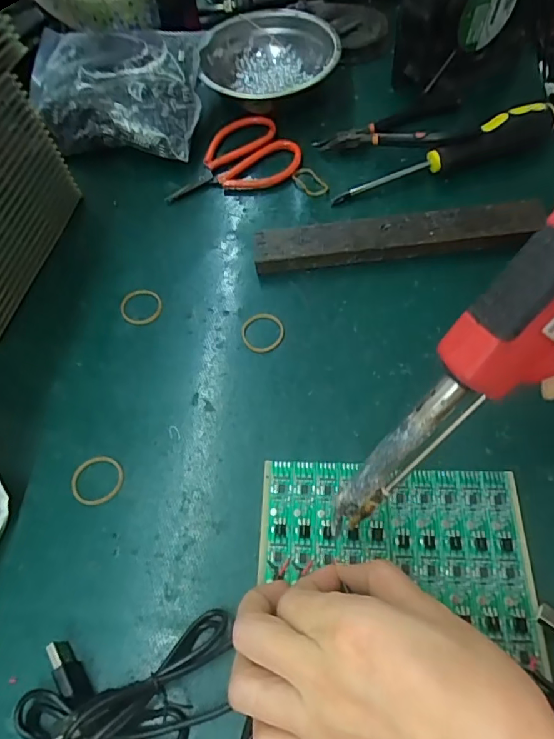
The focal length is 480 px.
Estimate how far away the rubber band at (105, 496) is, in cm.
29.3
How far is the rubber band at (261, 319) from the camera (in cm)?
33.6
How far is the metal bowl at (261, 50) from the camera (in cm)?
44.4
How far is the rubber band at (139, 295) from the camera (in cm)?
35.4
